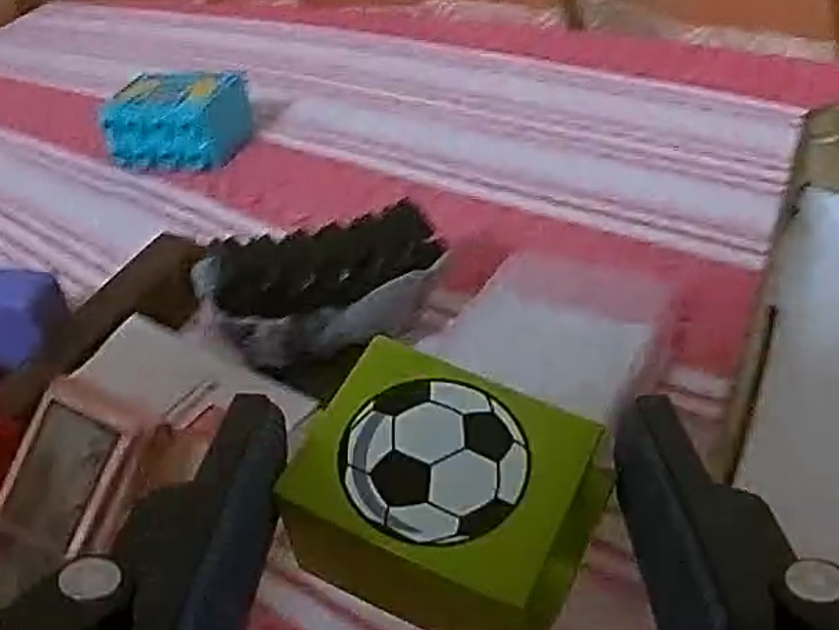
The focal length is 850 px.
Input: If the football drifted to the left in the image and the blue toy brick at pixel (10, 314) didn't move, would the two get closer horizontally?
Output: yes
Input: A curtain drawn sideways across the camera's view hides the blue toy brick at pixel (10, 314) sooner than the football. Was it drawn from the right or left?
Output: left
